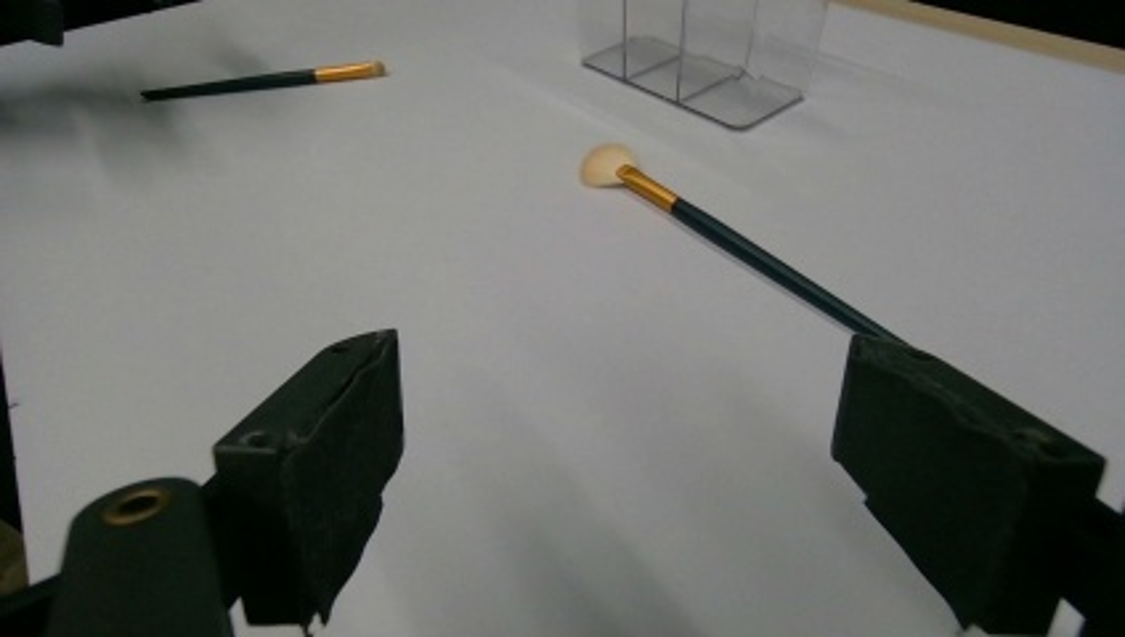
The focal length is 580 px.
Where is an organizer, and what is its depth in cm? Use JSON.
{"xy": [717, 54], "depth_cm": 27.5}
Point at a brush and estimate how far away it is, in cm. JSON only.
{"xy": [611, 168], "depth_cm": 26.1}
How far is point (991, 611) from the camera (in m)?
0.07
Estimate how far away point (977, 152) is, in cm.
26.4
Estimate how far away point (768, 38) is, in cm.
26.1
